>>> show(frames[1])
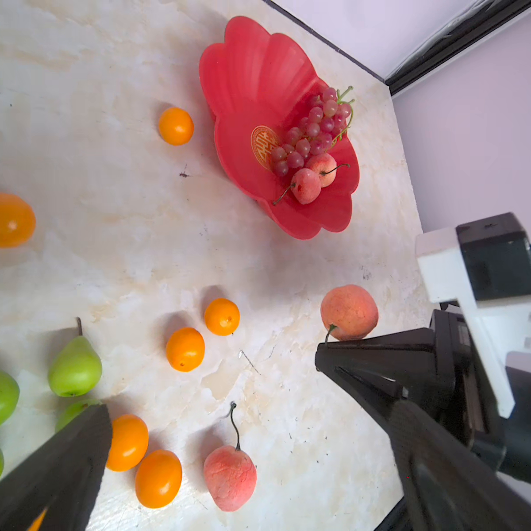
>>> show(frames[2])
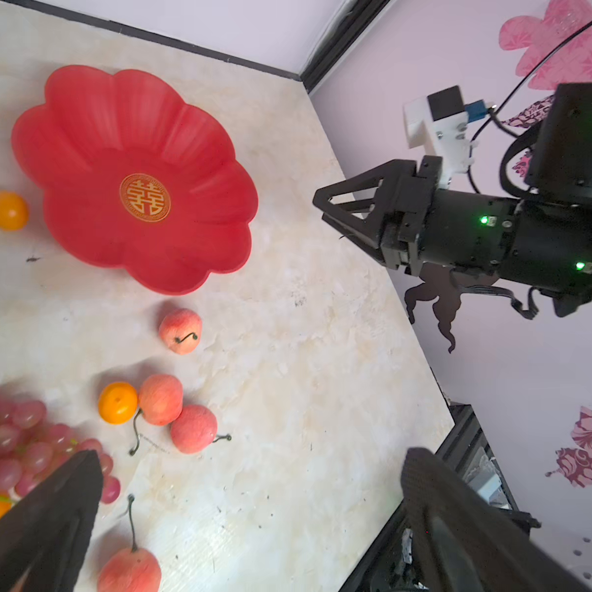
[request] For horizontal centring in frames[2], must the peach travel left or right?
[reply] Right
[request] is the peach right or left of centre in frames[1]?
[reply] Right
